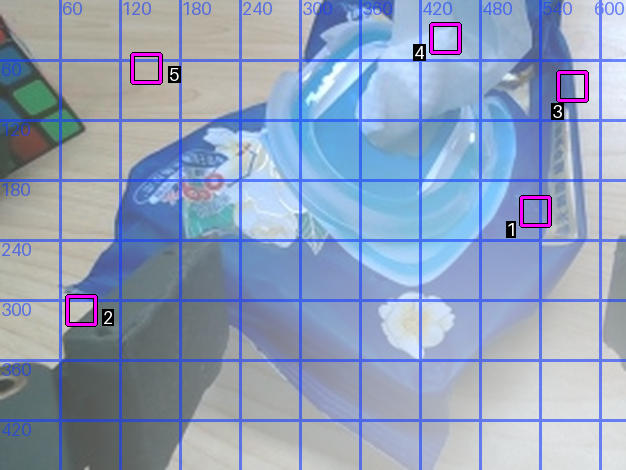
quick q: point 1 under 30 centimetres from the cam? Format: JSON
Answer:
{"estimate": true}
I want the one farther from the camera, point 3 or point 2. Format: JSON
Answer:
{"estimate": "point 2"}
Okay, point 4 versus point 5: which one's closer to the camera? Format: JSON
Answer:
{"estimate": "point 4"}
